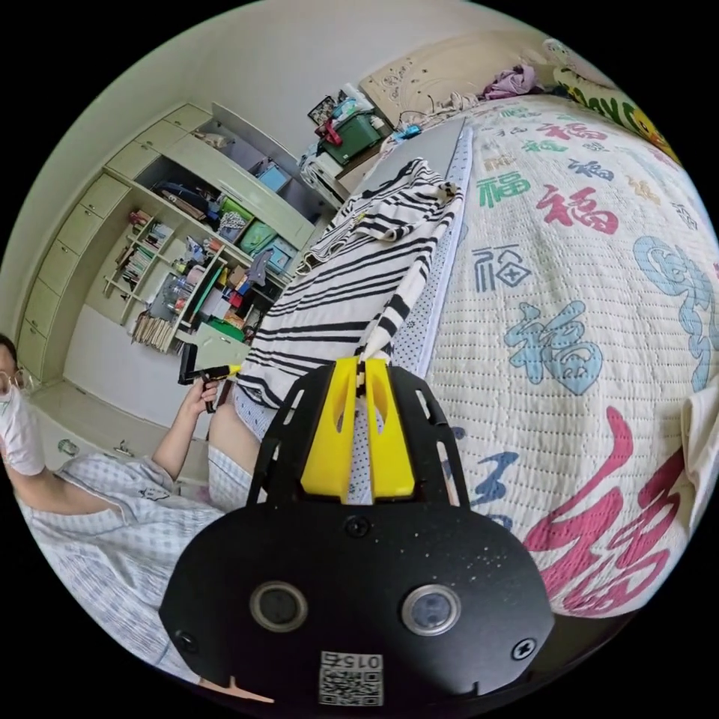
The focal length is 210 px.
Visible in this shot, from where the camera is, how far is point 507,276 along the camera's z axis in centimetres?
22.8

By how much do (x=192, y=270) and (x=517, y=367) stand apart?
3098 millimetres

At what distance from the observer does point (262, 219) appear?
7.766ft

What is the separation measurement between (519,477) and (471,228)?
382mm

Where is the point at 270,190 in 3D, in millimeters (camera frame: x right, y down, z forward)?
(-1274, -2528, 2321)

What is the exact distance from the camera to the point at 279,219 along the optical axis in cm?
252.5

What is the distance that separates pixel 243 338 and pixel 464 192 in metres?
3.09

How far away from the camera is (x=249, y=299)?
2810mm

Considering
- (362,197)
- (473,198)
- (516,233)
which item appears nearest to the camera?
(516,233)

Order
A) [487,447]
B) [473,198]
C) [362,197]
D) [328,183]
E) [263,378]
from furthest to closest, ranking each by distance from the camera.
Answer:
[328,183], [362,197], [263,378], [473,198], [487,447]

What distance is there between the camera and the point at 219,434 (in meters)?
0.60

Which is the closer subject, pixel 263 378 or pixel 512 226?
pixel 512 226

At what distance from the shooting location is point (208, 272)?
82.79 inches

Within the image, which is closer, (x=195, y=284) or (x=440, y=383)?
(x=440, y=383)

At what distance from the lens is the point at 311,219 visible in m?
3.11

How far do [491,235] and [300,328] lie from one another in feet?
1.53

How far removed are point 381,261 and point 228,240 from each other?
2.89 meters

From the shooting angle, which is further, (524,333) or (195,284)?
(195,284)

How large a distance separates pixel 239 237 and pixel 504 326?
3.23 m

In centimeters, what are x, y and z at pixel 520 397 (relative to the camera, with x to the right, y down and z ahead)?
(16.6, 3.4, 17.4)

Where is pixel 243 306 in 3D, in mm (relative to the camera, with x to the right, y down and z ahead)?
(-1739, -858, 2862)

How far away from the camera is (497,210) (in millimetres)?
274

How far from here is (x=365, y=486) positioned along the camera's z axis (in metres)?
0.24
